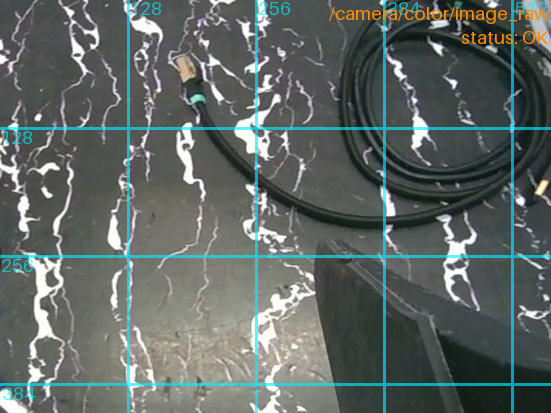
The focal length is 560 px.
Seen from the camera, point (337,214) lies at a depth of 40.9 centimeters.
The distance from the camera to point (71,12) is 46.8 centimeters.
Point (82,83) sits 44.2 centimeters from the camera.
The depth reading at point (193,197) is 41.3 centimeters.
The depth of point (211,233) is 40.4 centimeters.
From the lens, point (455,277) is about 40.7 centimeters away.
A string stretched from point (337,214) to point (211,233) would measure 9.0 centimeters.
